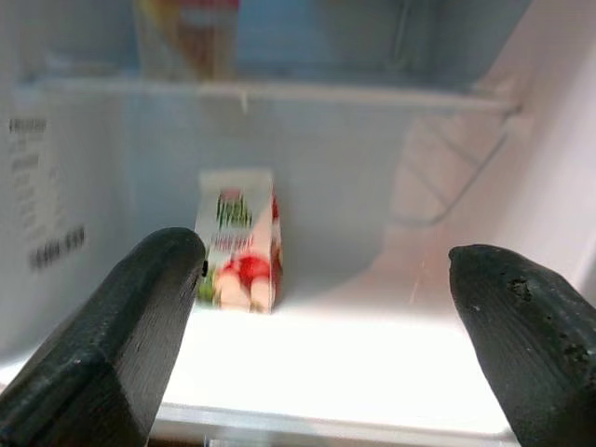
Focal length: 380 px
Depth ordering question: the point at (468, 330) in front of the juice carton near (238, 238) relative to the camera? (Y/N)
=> Y.
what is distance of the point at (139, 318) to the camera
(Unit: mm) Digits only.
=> 64
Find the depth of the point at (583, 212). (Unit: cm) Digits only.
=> 18.1
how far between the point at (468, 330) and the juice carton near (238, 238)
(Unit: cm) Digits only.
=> 24.3
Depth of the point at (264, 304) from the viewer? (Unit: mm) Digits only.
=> 323
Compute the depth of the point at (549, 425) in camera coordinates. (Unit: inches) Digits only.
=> 2.6
